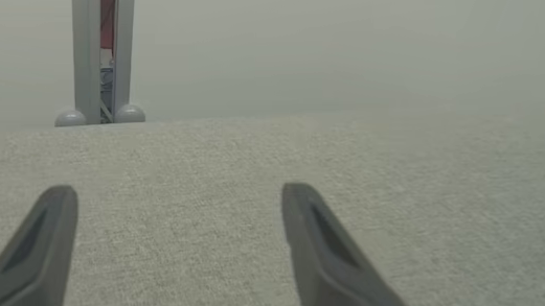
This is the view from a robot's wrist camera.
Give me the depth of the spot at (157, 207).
Roughly 26.3 cm.

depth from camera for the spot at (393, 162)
Roughly 35.0 cm.

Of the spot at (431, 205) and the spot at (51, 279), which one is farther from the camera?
The spot at (431, 205).

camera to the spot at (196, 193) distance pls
Roughly 28.0 cm.

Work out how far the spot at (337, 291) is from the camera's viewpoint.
Roughly 7.8 cm.

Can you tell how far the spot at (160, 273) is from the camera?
Roughly 22.0 cm.

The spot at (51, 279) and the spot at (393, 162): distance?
Roughly 29.3 cm.

